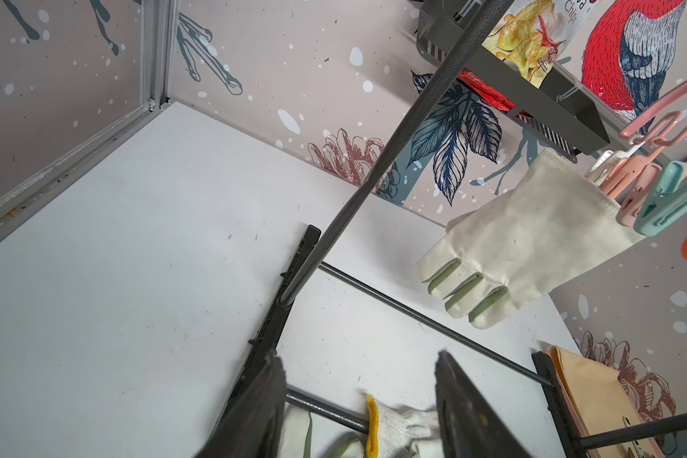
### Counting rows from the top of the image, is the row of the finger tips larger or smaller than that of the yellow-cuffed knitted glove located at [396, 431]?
smaller

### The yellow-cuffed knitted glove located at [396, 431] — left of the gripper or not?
no

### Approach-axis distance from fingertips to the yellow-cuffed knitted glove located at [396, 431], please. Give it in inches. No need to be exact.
5 in

